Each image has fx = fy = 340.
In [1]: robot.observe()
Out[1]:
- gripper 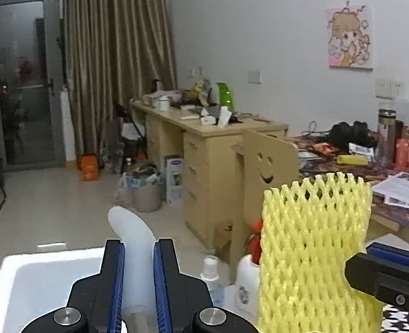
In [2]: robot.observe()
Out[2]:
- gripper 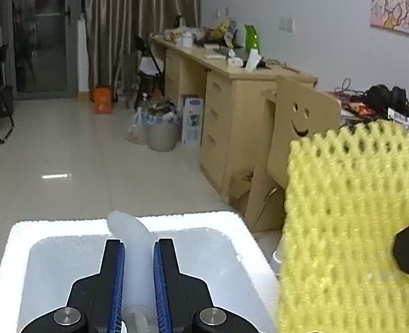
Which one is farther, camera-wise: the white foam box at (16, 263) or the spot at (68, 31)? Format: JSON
{"estimate": "spot at (68, 31)"}
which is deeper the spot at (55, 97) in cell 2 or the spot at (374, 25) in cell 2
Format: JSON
{"estimate": "spot at (55, 97) in cell 2"}
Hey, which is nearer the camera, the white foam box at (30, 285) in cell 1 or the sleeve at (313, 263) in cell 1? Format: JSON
{"estimate": "sleeve"}
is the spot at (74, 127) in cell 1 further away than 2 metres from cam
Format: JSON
{"estimate": true}
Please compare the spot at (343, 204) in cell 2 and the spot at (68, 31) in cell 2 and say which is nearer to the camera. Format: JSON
{"estimate": "spot at (343, 204) in cell 2"}
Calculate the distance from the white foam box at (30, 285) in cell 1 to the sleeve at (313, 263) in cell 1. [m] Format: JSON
{"estimate_m": 0.28}
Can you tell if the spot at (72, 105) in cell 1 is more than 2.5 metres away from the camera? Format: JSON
{"estimate": true}
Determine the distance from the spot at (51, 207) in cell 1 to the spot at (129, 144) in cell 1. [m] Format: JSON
{"estimate_m": 0.93}
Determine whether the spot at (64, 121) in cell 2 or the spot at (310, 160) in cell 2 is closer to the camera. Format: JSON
{"estimate": "spot at (310, 160) in cell 2"}
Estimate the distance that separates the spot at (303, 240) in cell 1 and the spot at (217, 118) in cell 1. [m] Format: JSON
{"estimate_m": 1.98}
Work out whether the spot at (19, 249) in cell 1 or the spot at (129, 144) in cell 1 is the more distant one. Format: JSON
{"estimate": "spot at (129, 144) in cell 1"}
